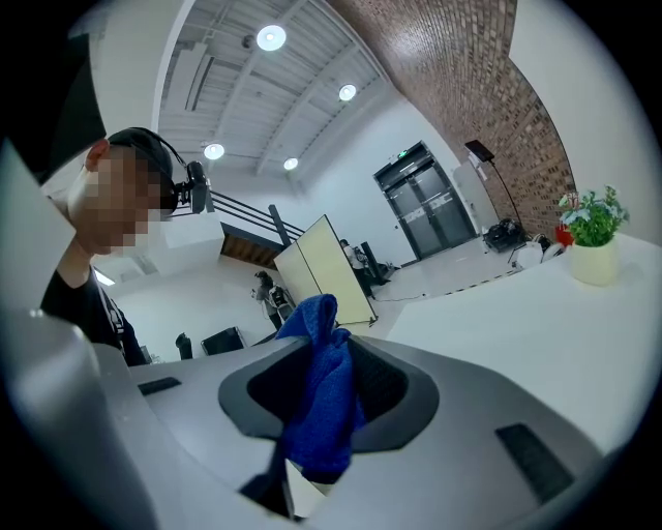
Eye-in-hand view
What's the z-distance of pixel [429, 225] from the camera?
about 4.219 meters
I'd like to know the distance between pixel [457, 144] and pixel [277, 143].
about 5.424 meters
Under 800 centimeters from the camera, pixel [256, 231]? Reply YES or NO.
YES
